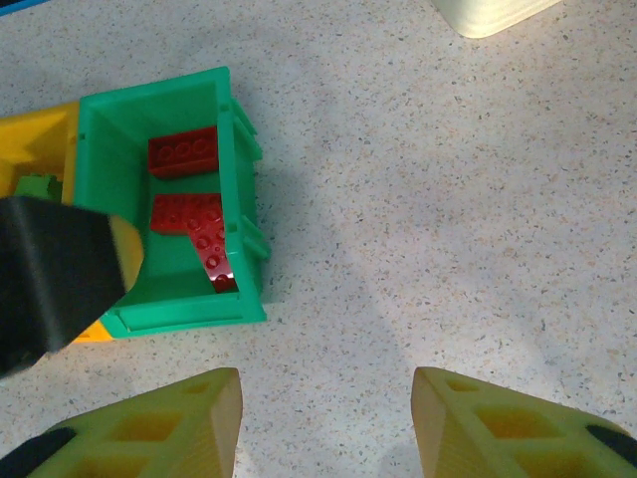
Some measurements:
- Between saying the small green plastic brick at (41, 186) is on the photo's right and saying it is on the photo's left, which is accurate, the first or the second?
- The second
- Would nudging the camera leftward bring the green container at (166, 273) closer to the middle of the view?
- Yes
